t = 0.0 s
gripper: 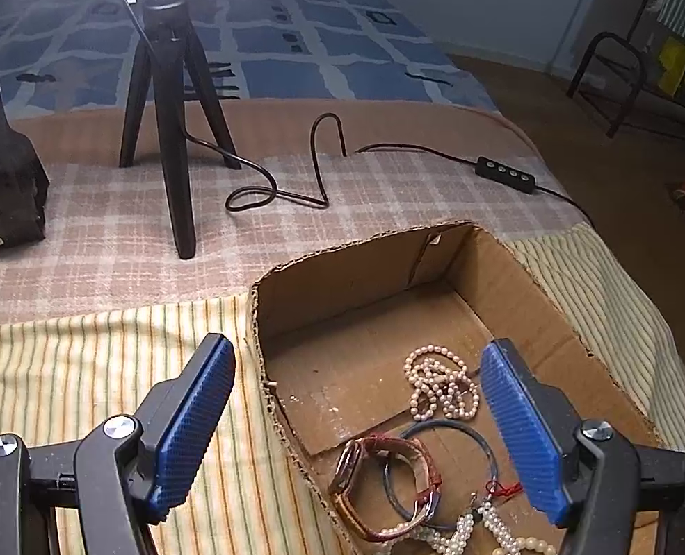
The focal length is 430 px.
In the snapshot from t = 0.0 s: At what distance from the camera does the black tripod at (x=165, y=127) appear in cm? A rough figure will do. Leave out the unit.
26
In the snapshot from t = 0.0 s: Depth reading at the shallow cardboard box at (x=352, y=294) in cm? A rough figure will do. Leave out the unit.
28
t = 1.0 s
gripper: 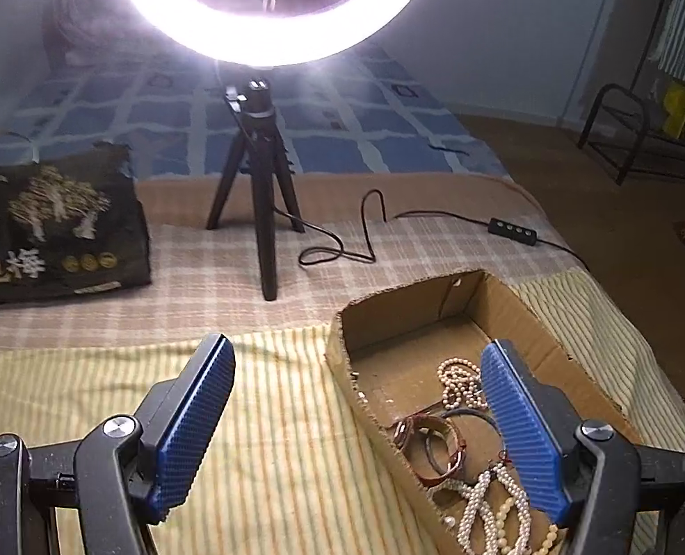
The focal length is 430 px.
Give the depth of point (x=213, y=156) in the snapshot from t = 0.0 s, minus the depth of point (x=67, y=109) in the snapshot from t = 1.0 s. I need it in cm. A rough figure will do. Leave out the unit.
-31
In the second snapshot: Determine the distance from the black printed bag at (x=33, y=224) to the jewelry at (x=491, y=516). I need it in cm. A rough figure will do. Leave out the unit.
45
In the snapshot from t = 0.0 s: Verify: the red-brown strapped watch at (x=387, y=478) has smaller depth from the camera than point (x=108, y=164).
yes
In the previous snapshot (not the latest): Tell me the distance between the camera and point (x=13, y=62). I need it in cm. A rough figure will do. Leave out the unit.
46
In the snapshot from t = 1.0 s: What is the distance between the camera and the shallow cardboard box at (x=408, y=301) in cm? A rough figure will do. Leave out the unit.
37
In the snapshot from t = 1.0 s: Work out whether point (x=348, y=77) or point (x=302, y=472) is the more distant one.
point (x=348, y=77)
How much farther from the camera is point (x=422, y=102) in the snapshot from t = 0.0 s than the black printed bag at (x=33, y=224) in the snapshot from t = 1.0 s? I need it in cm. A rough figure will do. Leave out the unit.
22
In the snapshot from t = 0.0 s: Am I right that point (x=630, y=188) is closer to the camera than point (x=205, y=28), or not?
no
